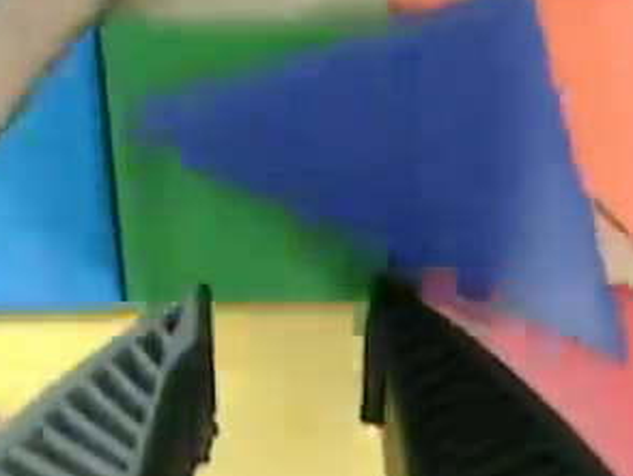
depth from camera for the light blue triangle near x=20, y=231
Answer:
Depth: 12.4 centimeters.
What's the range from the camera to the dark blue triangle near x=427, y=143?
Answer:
Estimated at 11.8 centimeters.
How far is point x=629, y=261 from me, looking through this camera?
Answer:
The depth is 12.3 centimeters.
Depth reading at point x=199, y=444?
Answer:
11.6 centimeters or so.
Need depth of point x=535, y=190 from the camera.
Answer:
It's 11.9 centimeters away.
